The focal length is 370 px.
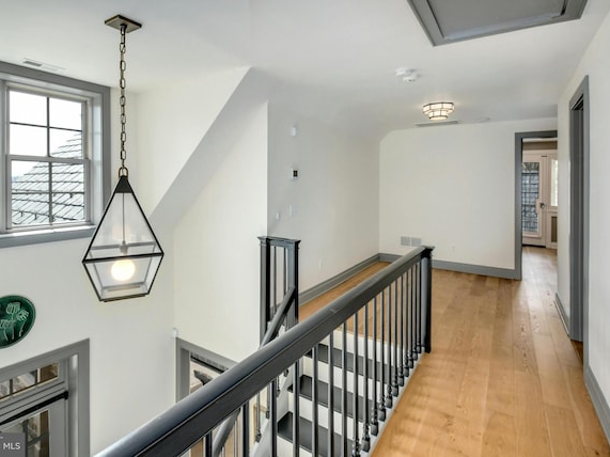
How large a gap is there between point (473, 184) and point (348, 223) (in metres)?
2.05

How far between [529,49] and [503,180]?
3.13 metres

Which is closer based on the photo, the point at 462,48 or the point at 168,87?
the point at 462,48

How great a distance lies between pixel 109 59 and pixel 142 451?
3082 mm

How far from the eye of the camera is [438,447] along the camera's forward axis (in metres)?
2.01

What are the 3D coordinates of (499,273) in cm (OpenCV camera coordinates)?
(292, 68, 571)

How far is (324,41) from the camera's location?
101 inches

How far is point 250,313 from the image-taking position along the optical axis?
12.9ft

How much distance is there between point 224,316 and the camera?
4.17 meters

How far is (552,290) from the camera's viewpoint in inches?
199

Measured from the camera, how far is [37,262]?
134 inches

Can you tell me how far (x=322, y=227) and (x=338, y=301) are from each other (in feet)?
10.8

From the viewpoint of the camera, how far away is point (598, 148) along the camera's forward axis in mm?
2417

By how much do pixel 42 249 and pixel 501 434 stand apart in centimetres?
392

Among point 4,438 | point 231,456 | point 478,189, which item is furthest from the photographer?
point 478,189

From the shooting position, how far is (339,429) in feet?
9.49

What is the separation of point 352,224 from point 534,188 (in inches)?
217

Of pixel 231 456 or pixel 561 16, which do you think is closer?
pixel 561 16

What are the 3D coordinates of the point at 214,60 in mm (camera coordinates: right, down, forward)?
(-720, -1331, 2931)

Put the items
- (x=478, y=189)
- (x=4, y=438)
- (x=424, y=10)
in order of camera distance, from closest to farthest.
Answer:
(x=424, y=10) < (x=4, y=438) < (x=478, y=189)

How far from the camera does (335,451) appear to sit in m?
2.84

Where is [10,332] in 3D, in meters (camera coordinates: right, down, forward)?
(-2.62, 0.92, 3.22)

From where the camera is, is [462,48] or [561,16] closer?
[561,16]
